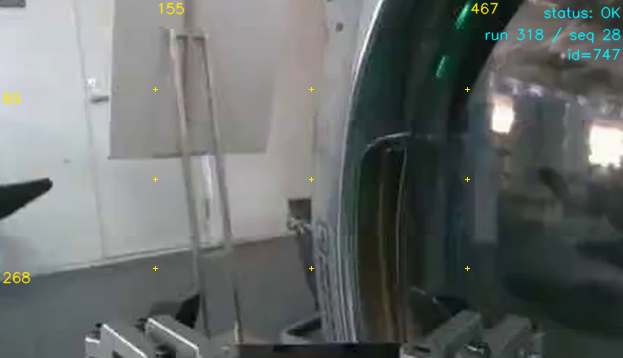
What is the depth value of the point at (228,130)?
1.57 m.
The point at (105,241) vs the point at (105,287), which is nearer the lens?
The point at (105,287).
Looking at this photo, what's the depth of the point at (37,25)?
2.90 m.
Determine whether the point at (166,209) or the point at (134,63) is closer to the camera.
The point at (134,63).
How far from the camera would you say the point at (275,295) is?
2.26 m.
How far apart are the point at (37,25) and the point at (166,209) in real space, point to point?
1.42 m.
